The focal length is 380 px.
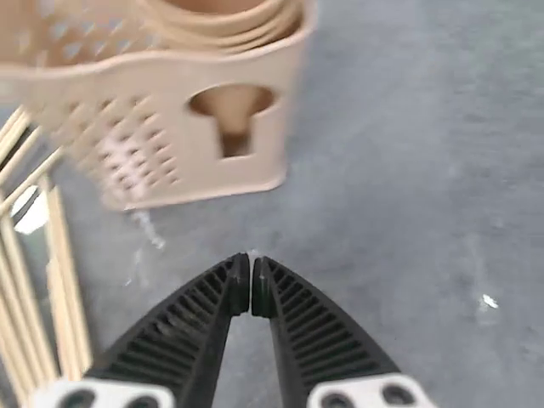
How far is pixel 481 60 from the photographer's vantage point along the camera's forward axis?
1.233 feet

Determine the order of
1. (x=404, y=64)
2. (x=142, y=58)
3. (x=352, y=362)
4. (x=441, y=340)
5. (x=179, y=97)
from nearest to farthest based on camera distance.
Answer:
(x=352, y=362) → (x=142, y=58) → (x=179, y=97) → (x=441, y=340) → (x=404, y=64)

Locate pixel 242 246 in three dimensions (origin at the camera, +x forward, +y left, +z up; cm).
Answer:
(29.5, 2.9, -3.3)

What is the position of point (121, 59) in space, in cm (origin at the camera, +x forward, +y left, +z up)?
(16.4, 6.8, 6.2)

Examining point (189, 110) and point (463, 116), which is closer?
point (189, 110)

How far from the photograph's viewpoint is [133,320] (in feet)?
0.890

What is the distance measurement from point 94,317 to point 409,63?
348mm

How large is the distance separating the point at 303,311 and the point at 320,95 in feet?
0.915

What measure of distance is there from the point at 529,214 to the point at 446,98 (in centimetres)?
12.5

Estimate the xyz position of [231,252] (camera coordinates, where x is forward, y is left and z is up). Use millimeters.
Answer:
(293, 37, -37)

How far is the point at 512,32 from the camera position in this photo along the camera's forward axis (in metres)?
0.393

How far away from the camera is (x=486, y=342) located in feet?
0.910

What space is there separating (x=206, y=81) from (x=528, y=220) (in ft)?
0.923

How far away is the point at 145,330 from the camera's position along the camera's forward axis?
0.092 m

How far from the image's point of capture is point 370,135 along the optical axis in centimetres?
33.8

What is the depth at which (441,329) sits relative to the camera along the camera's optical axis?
0.279 meters

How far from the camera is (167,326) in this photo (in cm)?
9.5

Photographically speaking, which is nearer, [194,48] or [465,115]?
[194,48]

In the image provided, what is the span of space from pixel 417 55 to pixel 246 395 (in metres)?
0.335

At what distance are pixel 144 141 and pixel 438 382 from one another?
250 mm

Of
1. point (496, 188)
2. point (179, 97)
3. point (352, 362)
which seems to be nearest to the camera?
point (352, 362)

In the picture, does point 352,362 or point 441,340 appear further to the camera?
point 441,340

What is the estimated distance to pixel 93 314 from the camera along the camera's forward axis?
0.272 meters
